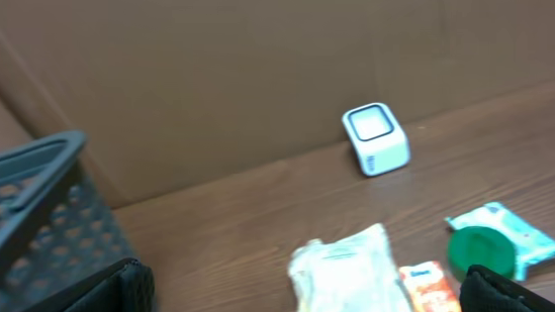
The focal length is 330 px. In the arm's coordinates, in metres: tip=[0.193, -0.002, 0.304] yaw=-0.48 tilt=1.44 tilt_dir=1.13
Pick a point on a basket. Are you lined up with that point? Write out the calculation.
Basket: at (52, 238)
Going straight down, the gripper lands: below the image
Offset right in the image: about -0.279 m
Offset up in the image: about 0.160 m
Image right, in the arm's axes = (cos(yaw), sin(yaw)) = (cos(-0.48), sin(-0.48)) = (0.887, -0.462)
Image up, in the arm's axes = (-sin(yaw), cos(yaw)) = (0.462, 0.887)
Move = offset right * image right + offset up * image up = -0.279 * (0.887, -0.462) + 0.160 * (0.462, 0.887) = (-0.174, 0.271) m
New position = tip + move = (0.193, -0.002) + (-0.174, 0.271) = (0.019, 0.269) m
Distance to move = sqrt((-0.174)^2 + 0.271^2) = 0.322 m
Lined up (within 0.02 m)? 0.322 >= 0.02, so no
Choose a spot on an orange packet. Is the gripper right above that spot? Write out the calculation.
Orange packet: at (436, 302)
Going straight down, the gripper lands: below the image
Offset right in the image: about 0.079 m
Offset up in the image: about 0.154 m
Image right, in the arm's axes = (cos(yaw), sin(yaw)) = (cos(-0.48), sin(-0.48)) = (0.887, -0.462)
Image up, in the arm's axes = (-sin(yaw), cos(yaw)) = (0.462, 0.887)
Move = offset right * image right + offset up * image up = 0.079 * (0.887, -0.462) + 0.154 * (0.462, 0.887) = (0.141, 0.100) m
New position = tip + move = (0.193, -0.002) + (0.141, 0.100) = (0.334, 0.098) m
Distance to move = sqrt(0.141^2 + 0.100^2) = 0.173 m
Lined up (within 0.02 m)? 0.173 >= 0.02, so no
